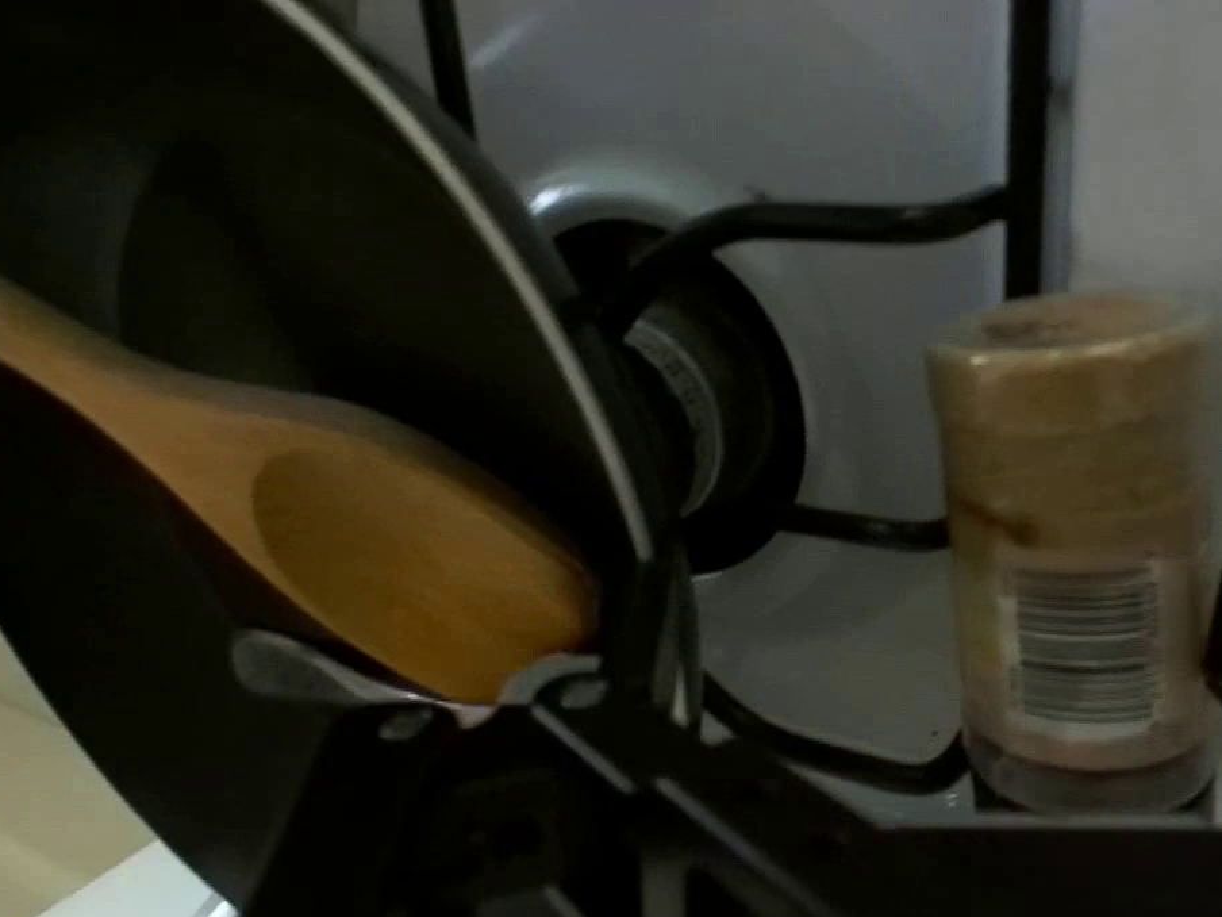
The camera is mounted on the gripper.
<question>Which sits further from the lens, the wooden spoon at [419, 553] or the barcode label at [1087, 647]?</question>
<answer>the wooden spoon</answer>
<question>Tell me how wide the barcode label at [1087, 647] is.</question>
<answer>2.3 centimeters</answer>
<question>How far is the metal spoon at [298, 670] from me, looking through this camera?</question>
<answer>28.5 centimeters</answer>
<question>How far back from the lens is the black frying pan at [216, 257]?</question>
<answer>24.1 centimeters</answer>
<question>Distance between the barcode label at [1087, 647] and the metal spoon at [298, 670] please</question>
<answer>22.3 centimeters</answer>
